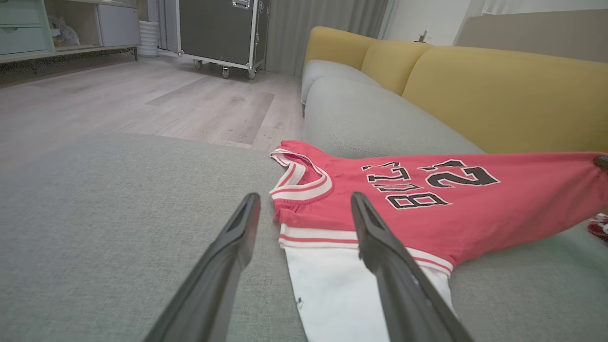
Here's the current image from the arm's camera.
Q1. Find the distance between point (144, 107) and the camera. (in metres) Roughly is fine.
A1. 1.34 m.

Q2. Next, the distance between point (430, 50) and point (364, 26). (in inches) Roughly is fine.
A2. 84 in.

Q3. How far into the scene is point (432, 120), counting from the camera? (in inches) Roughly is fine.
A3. 36 in.

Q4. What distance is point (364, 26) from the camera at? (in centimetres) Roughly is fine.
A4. 302 cm.

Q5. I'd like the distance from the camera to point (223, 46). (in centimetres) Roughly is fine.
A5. 217 cm.

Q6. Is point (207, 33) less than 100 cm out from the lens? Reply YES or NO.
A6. NO.

